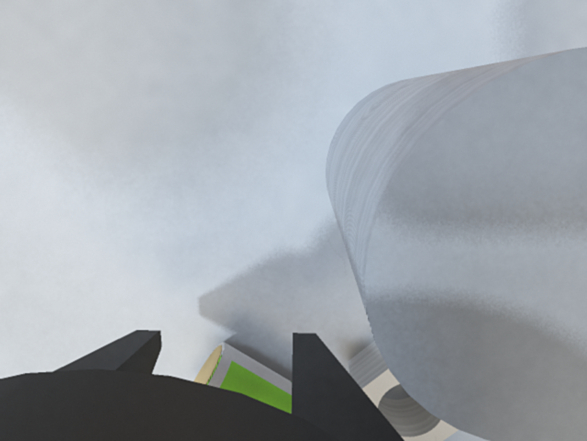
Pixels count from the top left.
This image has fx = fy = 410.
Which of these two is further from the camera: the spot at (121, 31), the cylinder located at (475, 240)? spot at (121, 31)
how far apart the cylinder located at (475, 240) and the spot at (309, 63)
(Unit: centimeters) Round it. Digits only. 8
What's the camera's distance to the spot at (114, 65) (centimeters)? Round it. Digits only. 12
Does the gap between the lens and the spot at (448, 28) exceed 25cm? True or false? false
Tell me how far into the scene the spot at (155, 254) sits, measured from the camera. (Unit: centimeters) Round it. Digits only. 13
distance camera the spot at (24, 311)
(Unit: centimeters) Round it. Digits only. 14
